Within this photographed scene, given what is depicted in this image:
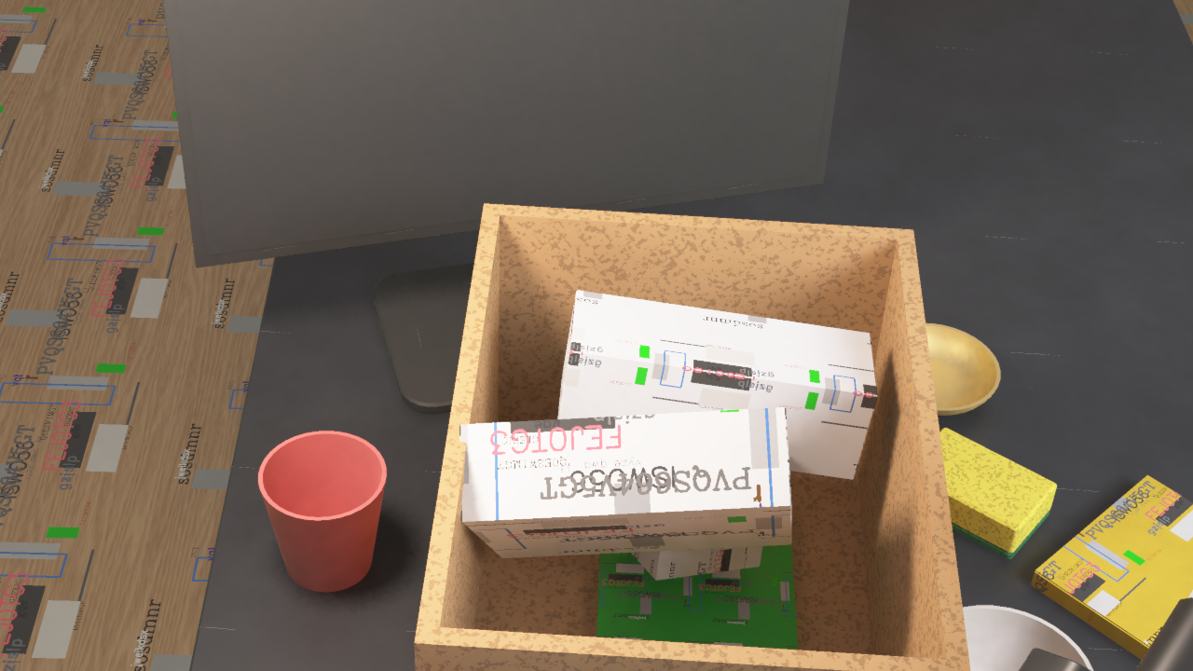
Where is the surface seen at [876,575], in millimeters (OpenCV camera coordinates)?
(194, 166, 1319)

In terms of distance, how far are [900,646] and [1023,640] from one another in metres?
0.141

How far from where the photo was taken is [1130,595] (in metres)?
1.351

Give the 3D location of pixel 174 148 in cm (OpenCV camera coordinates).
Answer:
(-64.6, -28.6, 292.2)

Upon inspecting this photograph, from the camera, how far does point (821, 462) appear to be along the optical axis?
1277mm

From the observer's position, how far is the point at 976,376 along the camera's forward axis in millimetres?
1535

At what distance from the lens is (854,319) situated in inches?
53.83

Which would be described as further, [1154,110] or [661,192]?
[1154,110]

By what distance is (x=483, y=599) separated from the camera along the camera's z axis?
1.340 m

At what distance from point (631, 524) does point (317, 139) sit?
410 millimetres

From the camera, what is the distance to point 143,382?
8.249 feet

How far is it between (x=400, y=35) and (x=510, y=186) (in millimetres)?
166

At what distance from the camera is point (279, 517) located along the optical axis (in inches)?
50.83

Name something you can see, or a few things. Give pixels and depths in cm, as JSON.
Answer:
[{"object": "monitor", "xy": [482, 126], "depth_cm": 142.4}, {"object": "box", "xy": [629, 483], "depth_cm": 113.1}]

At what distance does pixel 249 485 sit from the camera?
1.421 m

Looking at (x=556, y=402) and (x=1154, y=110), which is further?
(x=1154, y=110)

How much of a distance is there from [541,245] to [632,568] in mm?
237

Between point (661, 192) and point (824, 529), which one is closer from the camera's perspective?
point (824, 529)
